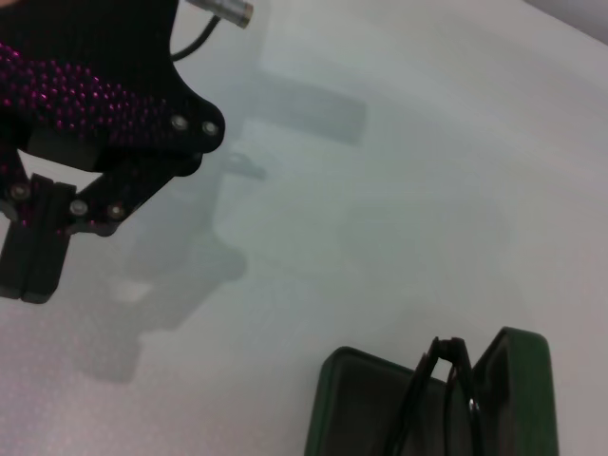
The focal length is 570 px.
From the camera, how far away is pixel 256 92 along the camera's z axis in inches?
15.71

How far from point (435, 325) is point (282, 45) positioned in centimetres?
23.7

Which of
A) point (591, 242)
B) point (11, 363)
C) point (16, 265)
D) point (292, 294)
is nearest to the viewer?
point (16, 265)

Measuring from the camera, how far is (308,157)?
386mm

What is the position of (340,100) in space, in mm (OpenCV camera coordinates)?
(22, -97, 429)

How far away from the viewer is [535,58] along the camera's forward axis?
57.7 cm

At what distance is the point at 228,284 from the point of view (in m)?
0.312

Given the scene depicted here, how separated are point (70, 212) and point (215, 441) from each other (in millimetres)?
147

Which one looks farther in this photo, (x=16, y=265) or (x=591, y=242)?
(x=591, y=242)

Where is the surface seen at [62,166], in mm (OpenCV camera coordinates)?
(-131, -33, 307)

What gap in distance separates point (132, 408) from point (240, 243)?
10.7 cm

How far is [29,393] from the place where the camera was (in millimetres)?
247

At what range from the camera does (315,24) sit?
1.533ft

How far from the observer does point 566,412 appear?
353mm

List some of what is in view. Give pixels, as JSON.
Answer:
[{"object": "black glasses", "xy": [460, 367]}, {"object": "case", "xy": [520, 380]}]

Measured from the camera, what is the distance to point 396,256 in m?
0.370

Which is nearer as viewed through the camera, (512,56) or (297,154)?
(297,154)

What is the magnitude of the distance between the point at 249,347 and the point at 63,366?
3.45 inches
